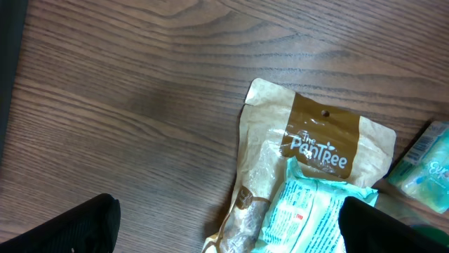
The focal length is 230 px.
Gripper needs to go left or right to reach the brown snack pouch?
right
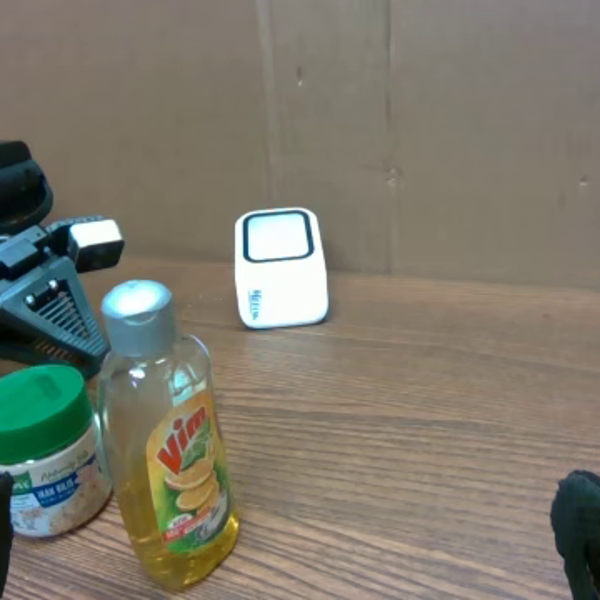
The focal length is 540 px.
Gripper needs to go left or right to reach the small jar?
left
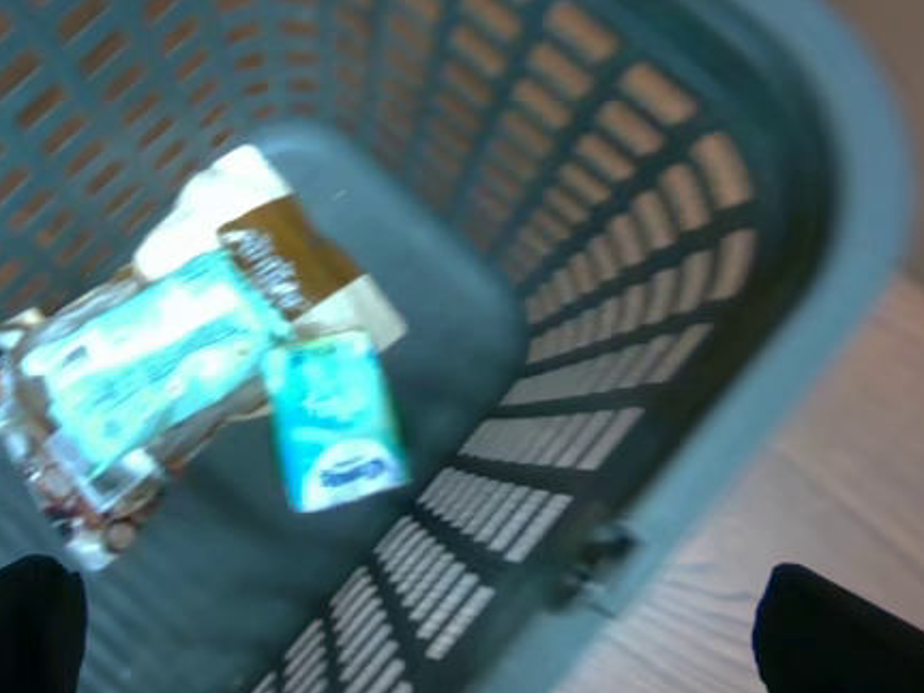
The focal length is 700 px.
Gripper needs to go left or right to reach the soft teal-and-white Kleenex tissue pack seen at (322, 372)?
left
